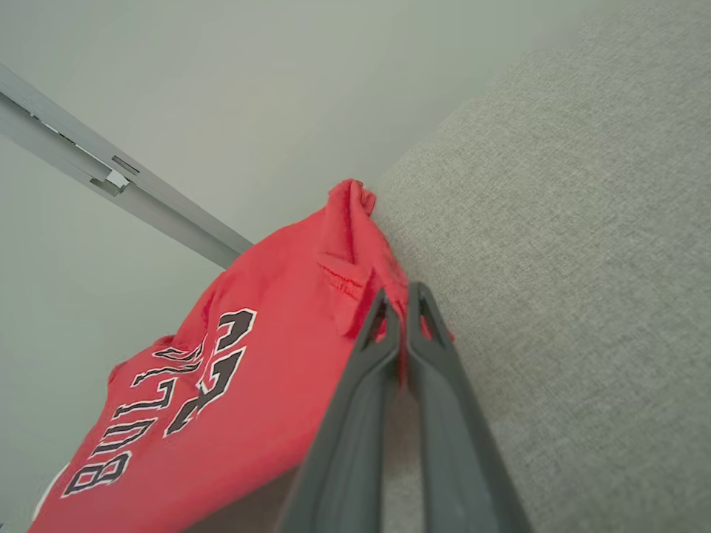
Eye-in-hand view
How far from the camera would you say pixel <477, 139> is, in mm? 258 millimetres
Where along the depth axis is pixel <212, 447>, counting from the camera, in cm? 19.1 centimetres
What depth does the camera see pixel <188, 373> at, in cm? 30.3 centimetres
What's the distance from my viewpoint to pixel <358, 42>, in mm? 508 millimetres
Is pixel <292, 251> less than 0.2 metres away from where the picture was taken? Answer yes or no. no
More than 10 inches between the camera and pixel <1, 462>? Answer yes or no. yes
